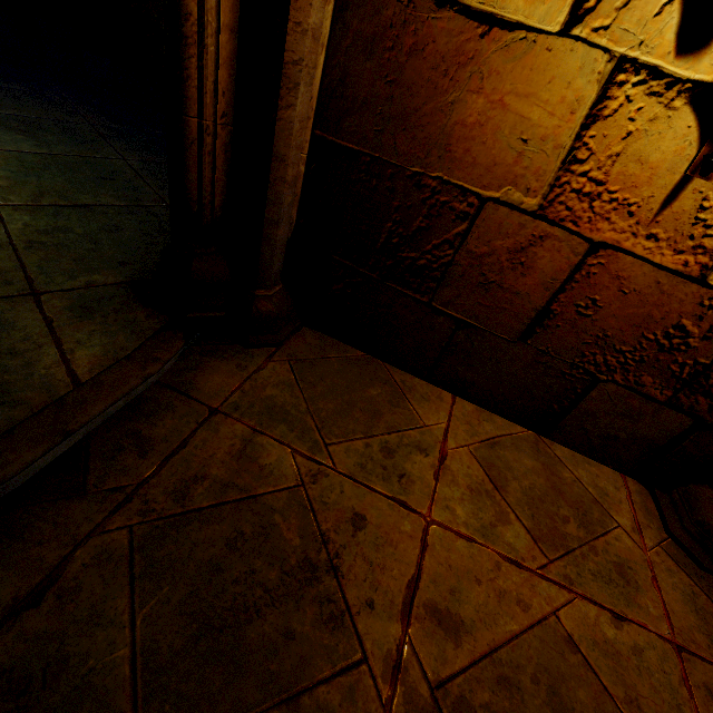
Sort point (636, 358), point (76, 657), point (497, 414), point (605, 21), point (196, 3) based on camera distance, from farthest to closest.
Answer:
point (497, 414)
point (636, 358)
point (196, 3)
point (605, 21)
point (76, 657)

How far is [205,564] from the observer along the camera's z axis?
126 cm

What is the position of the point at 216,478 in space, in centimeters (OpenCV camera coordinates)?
(-59, 51, 150)

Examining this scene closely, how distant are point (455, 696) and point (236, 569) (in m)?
0.84

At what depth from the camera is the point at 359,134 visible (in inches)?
69.1

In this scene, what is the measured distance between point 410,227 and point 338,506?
4.70 feet

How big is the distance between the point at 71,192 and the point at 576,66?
3460 millimetres

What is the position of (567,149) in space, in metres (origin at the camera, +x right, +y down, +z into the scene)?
(0.90, -0.88, 1.51)

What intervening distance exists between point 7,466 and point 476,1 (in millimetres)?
2423

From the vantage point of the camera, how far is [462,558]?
5.06 ft

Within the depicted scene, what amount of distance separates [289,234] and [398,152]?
2.59 feet

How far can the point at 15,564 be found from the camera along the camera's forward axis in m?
1.12

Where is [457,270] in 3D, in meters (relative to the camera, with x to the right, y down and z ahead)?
(0.55, -0.47, 1.93)

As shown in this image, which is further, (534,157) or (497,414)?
(497,414)

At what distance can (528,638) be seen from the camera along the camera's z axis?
1.38m

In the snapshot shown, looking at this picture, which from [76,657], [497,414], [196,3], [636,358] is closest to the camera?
[76,657]

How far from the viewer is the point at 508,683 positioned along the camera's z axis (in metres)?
1.25

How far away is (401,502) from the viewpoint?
166cm

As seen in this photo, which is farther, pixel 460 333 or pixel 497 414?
pixel 497 414

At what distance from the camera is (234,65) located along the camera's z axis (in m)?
1.54

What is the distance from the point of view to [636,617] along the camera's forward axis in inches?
61.4

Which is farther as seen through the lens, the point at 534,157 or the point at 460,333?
the point at 460,333

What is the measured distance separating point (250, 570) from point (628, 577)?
1757 millimetres
